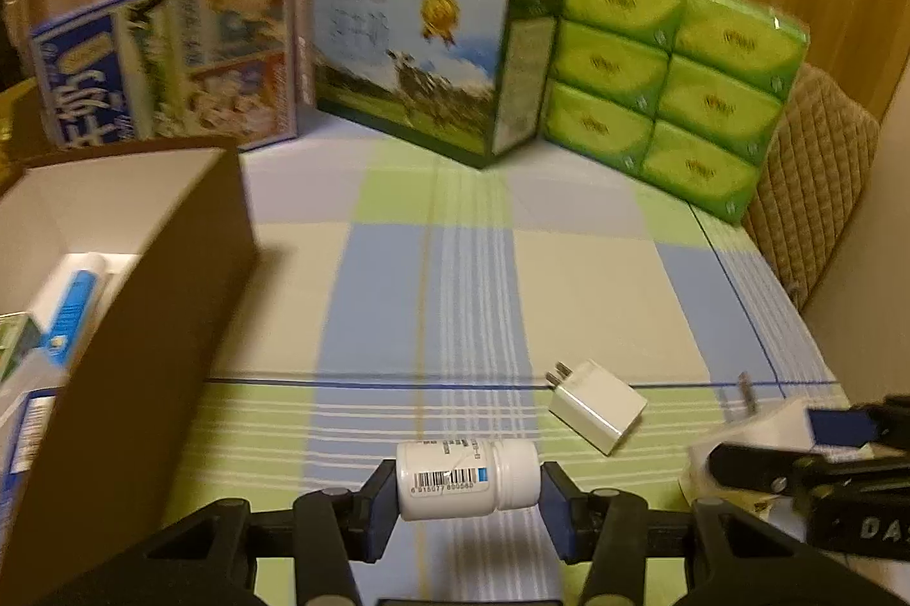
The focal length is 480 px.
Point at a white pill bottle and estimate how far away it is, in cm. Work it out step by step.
Position in the image: (467, 480)
Edge pixels: (466, 440), (470, 517)
Apparent span = √((470 − 466)² + (517 − 440)²) = 77 px
Physical span ≈ 2.4 cm
Depth = focal length × physical span ÷ apparent span = 480 × 2.4 ÷ 77 = 15.0 cm
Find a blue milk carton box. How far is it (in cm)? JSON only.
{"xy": [175, 57], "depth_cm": 33.9}
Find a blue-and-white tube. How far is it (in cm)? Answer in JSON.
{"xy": [76, 301], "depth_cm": 29.1}
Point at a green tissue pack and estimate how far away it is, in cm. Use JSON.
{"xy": [675, 83], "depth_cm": 41.5}
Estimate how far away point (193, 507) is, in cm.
23.7
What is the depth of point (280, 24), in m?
0.380
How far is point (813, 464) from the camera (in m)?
0.132
